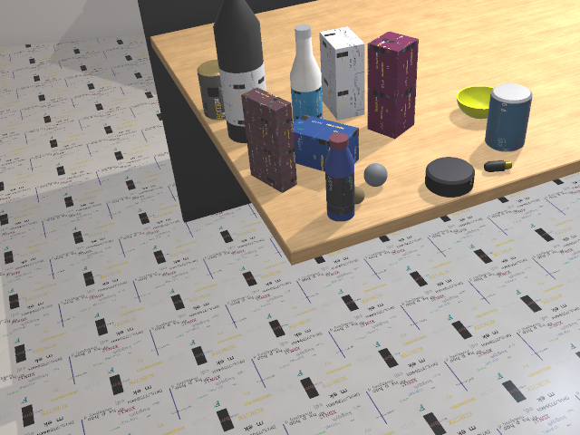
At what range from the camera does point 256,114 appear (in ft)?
3.87

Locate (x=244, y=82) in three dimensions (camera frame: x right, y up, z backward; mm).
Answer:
(-87, 257, -1301)

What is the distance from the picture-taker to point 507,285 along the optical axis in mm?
1918

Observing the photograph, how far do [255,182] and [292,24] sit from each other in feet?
2.46

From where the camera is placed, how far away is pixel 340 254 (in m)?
2.07

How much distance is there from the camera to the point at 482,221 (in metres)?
2.15

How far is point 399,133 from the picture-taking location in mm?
1362

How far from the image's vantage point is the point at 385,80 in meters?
1.30

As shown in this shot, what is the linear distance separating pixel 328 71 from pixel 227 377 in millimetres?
811

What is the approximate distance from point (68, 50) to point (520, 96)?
2769 millimetres

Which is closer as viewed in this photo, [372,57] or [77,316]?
[372,57]

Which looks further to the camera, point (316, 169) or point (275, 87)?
point (275, 87)

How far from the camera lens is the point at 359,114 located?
4.722ft

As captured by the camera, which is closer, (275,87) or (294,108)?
(294,108)

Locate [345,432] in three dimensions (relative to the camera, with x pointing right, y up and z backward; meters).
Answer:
(0.129, -0.498, -1.576)

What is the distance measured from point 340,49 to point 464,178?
1.213 ft

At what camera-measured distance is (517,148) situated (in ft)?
4.23
